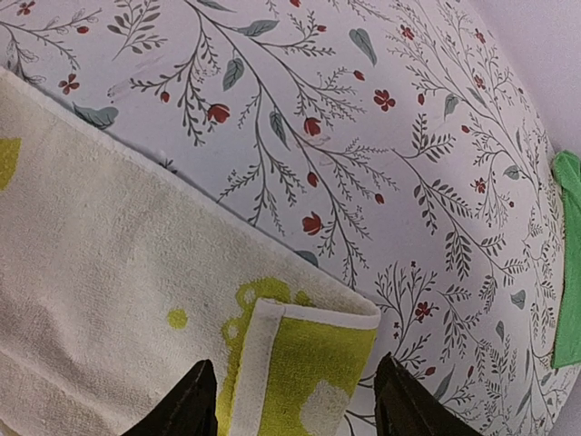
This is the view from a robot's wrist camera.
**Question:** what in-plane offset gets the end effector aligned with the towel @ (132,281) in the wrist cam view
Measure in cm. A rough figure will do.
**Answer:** 8 to the left, 0 up

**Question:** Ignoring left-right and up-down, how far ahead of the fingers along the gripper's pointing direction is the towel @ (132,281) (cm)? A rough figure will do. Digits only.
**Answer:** 4

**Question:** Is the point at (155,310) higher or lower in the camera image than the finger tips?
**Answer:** higher

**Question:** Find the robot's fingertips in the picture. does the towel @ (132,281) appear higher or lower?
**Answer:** higher

